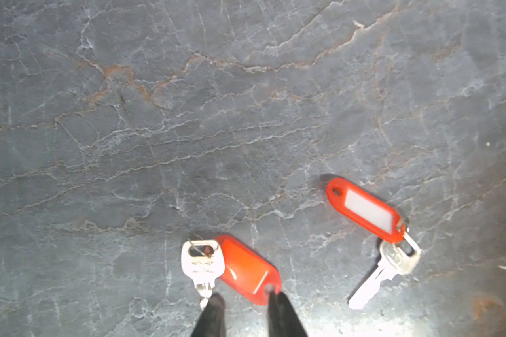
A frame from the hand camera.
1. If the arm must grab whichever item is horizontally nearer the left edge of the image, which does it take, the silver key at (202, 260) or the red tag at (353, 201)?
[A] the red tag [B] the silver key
B
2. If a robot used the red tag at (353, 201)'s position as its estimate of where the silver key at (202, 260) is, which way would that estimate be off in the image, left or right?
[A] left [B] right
B
